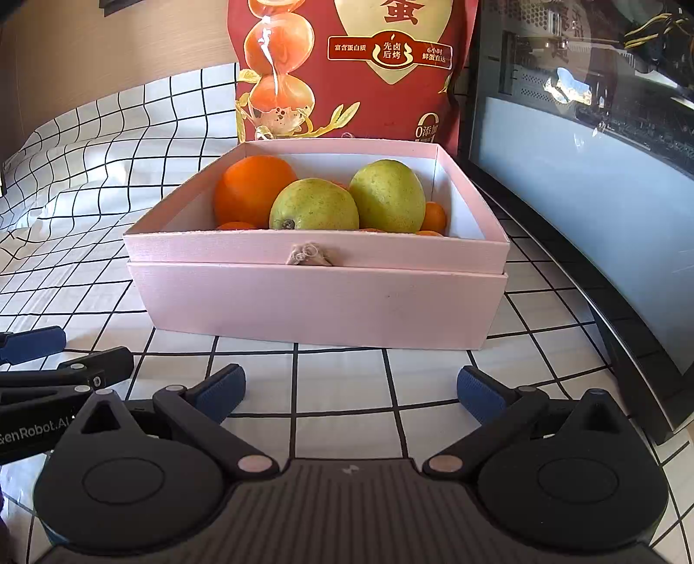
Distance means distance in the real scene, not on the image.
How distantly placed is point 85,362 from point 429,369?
17.8 cm

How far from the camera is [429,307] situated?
0.15m

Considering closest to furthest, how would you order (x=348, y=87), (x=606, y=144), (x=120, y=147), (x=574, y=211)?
(x=606, y=144) < (x=574, y=211) < (x=348, y=87) < (x=120, y=147)

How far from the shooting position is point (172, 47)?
298mm

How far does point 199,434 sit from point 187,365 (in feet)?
0.38

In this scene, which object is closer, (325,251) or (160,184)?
(325,251)

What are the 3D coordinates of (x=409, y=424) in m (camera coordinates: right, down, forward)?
(0.028, 0.061, 0.139)

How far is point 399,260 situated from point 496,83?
32.3 cm

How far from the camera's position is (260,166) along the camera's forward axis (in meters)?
0.23

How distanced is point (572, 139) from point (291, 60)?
0.864 feet

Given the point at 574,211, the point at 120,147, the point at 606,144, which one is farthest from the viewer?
the point at 120,147

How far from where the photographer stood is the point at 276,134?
12.12 inches

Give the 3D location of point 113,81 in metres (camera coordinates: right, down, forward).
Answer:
(-0.354, -0.315, 0.306)

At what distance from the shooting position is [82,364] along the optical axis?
0.361ft

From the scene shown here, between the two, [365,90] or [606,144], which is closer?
[606,144]

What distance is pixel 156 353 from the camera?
167 millimetres

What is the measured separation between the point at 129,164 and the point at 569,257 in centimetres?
48.5

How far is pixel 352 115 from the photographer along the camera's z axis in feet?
0.93

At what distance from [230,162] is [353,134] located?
121 millimetres

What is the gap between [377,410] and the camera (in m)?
0.14

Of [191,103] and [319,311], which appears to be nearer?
[319,311]

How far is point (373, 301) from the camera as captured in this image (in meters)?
0.15

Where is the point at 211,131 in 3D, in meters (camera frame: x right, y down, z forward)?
(-0.193, -0.223, 0.380)
